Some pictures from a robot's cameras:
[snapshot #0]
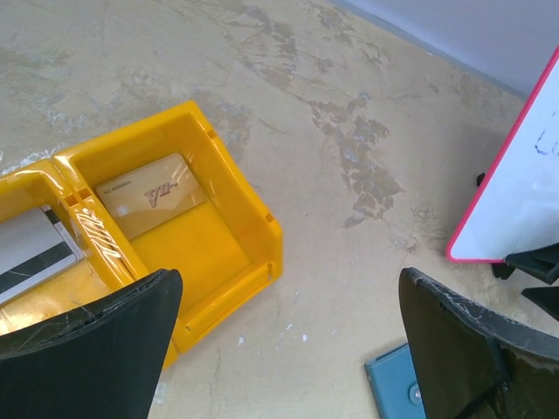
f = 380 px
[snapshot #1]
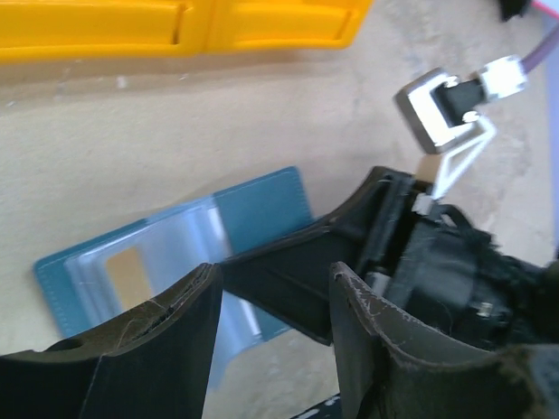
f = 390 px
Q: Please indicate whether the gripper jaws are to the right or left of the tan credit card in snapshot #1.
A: Right
